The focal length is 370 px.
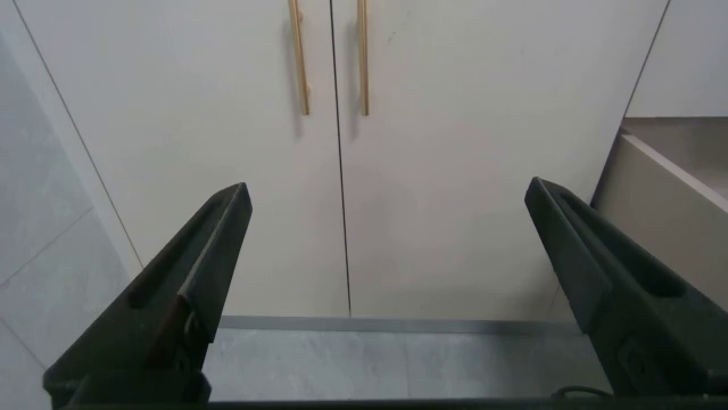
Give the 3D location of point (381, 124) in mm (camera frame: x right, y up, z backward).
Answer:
(29, 122, -541)

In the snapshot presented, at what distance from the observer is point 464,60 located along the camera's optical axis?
1.585ft

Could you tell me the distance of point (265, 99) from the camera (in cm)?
52.6

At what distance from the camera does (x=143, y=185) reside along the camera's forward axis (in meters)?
0.62

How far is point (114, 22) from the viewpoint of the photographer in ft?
1.56

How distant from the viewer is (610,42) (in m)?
0.46

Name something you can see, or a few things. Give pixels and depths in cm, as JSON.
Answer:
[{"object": "cabinet doors", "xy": [347, 148], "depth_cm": 56.6}]

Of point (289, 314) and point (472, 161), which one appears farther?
point (289, 314)

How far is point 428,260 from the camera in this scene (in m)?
0.69

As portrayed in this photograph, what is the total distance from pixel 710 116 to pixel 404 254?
1.628 ft

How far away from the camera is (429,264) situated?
0.70m

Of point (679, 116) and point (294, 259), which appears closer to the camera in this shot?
point (679, 116)

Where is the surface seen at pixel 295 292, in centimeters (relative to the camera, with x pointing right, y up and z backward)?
(-13.6, -17.2, -76.1)

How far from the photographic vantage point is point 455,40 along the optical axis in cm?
47.0

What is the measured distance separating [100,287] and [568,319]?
0.92 metres

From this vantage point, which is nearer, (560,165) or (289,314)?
(560,165)

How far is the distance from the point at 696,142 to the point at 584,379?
523 millimetres

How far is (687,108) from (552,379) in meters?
0.58
